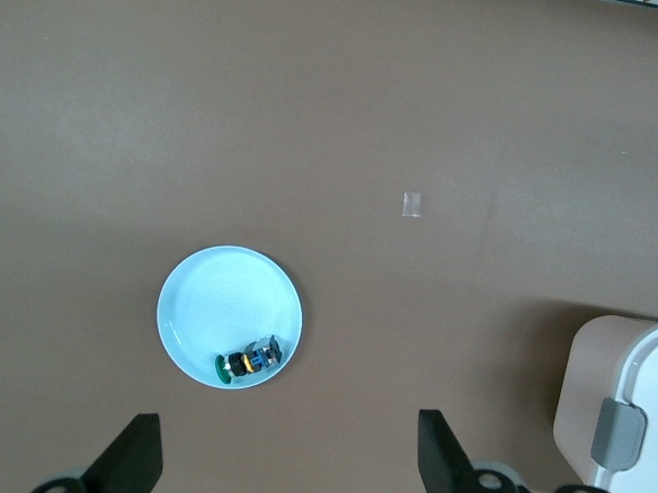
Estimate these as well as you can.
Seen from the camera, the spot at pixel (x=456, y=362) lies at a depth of 561 millimetres.
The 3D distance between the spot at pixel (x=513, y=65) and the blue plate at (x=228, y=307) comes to 462 millimetres.
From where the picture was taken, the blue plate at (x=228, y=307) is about 559 millimetres away.
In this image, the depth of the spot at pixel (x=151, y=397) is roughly 573 millimetres.
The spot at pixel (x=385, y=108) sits 540 millimetres from the camera.
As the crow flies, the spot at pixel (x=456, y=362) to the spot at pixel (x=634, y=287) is 240 millimetres.
